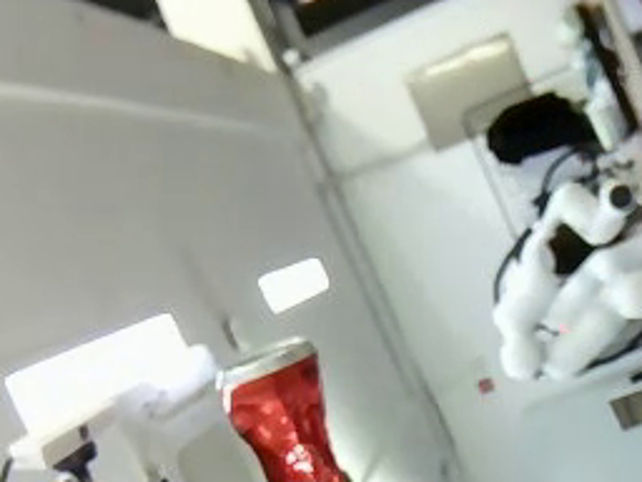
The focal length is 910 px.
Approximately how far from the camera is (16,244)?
9.394 feet

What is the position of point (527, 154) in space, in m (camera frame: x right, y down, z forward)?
(1.411, -0.618, 6.248)

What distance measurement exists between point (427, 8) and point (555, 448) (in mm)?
3034

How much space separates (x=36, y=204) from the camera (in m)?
3.087

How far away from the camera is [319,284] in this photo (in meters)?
5.305

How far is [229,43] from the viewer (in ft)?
18.254

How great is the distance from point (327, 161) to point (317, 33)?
0.876m

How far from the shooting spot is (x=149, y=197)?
12.768ft

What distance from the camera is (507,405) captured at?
6135 millimetres

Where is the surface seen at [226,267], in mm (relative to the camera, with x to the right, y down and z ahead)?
(-439, 115, 4263)

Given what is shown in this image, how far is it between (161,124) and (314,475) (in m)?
4.103

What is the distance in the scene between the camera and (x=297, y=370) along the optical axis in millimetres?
439

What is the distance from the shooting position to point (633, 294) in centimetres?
239.1

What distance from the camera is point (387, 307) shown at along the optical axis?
628.3 cm

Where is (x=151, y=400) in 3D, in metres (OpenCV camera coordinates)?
(-0.565, 0.508, 2.966)
